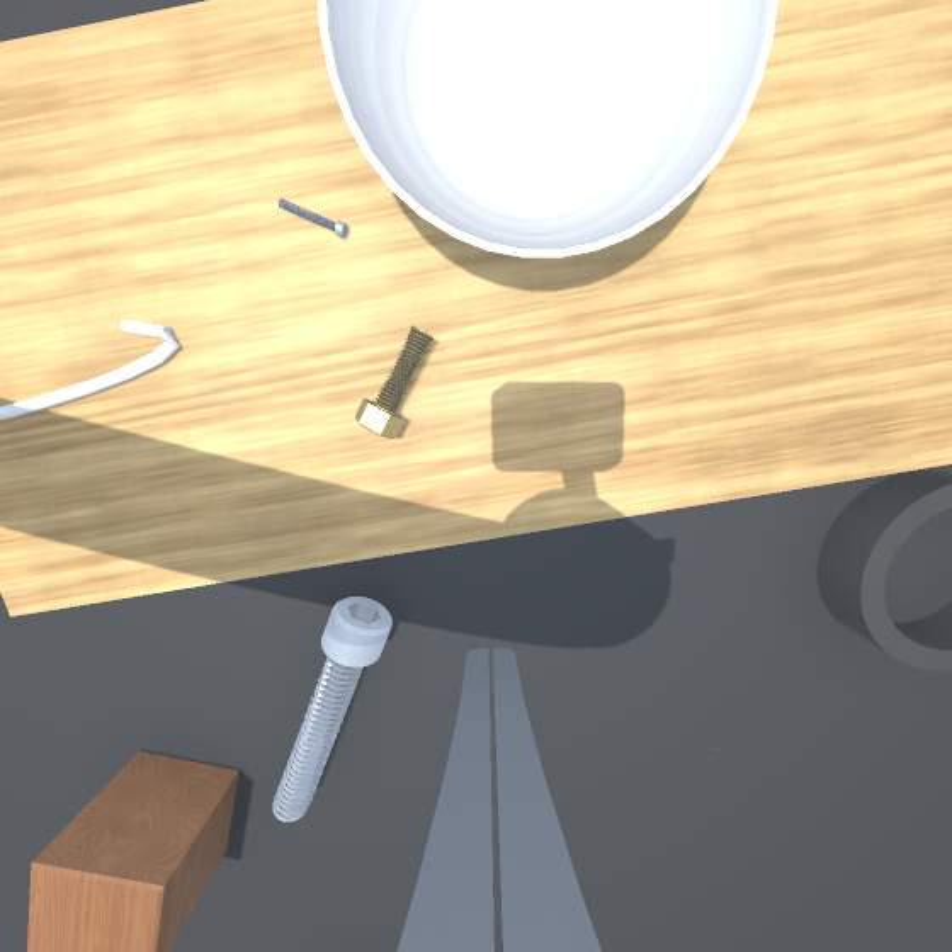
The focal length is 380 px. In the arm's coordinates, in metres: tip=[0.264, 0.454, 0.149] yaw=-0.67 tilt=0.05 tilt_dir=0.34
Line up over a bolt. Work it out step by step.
Bolt: at (386, 403)
Where the gripper would land: (481, 510)
Error right in the picture ~ -0.043 m
Error up in the picture ~ 0.055 m
Picture right, in the arm's axes = (cos(yaw), sin(yaw)) = (cos(-0.67), sin(-0.67)) = (0.784, -0.621)
Picture up, in the arm's axes = (-sin(yaw), cos(yaw)) = (0.621, 0.784)
Move = error right * picture right + error up * picture up = -0.043 * (0.784, -0.621) + 0.055 * (0.621, 0.784) = (0.000, 0.070) m
Goal = tip + move = (0.264, 0.454) + (0.000, 0.070) = (0.264, 0.524) m
Distance to move = sqrt(0.000**2 + 0.070**2) = 0.070 m
Lined up before the move (within 0.02 m)? 0.070 >= 0.02, so no
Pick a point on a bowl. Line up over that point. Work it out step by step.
Bowl: at (544, 109)
Where the gripper would land: (481, 510)
Error right in the picture ~ 0.032 m
Error up in the picture ~ 0.179 m
Picture right, in the arm's axes = (cos(yaw), sin(yaw)) = (cos(-0.67), sin(-0.67)) = (0.784, -0.621)
Picture up, in the arm's axes = (-sin(yaw), cos(yaw)) = (0.621, 0.784)
Move = error right * picture right + error up * picture up = 0.032 * (0.784, -0.621) + 0.179 * (0.621, 0.784) = (0.136, 0.120) m
Goal = tip + move = (0.264, 0.454) + (0.136, 0.120) = (0.400, 0.574) m
Distance to move = sqrt(0.136**2 + 0.120**2) = 0.181 m
Lined up before the move (within 0.02 m)? 0.181 >= 0.02, so no
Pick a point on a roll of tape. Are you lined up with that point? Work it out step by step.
Roll of tape: at (867, 558)
Where the gripper would land: (481, 510)
Error right in the picture ~ 0.183 m
Error up in the picture ~ -0.023 m
Picture right, in the arm's axes = (cos(yaw), sin(yaw)) = (cos(-0.67), sin(-0.67)) = (0.784, -0.621)
Picture up, in the arm's axes = (-sin(yaw), cos(yaw)) = (0.621, 0.784)
Move = error right * picture right + error up * picture up = 0.183 * (0.784, -0.621) + (-0.023) * (0.621, 0.784) = (0.129, -0.132) m
Goal = tip + move = (0.264, 0.454) + (0.129, -0.132) = (0.393, 0.322) m
Distance to move = sqrt(0.129**2 + (-0.132)**2) = 0.185 m
Lined up (within 0.02 m)? 0.185 >= 0.02, so no
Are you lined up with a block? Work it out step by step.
Block: at (133, 859)
Where the gripper would land: (481, 510)
Error right in the picture ~ -0.168 m
Error up in the picture ~ -0.151 m
Picture right, in the arm's axes = (cos(yaw), sin(yaw)) = (cos(-0.67), sin(-0.67)) = (0.784, -0.621)
Picture up, in the arm's axes = (-sin(yaw), cos(yaw)) = (0.621, 0.784)
Move = error right * picture right + error up * picture up = -0.168 * (0.784, -0.621) + (-0.151) * (0.621, 0.784) = (-0.225, -0.014) m
Goal = tip + move = (0.264, 0.454) + (-0.225, -0.014) = (0.039, 0.440) m
Distance to move = sqrt((-0.225)**2 + (-0.014)**2) = 0.225 m
Lined up (within 0.02 m)? 0.225 >= 0.02, so no
